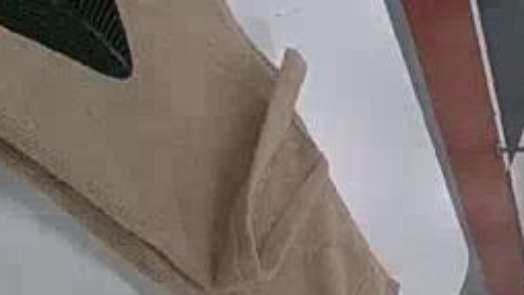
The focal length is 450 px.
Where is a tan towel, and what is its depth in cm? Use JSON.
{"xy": [174, 153], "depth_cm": 26.7}
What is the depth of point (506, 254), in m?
3.549
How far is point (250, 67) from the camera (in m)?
0.324
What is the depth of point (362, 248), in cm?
46.3
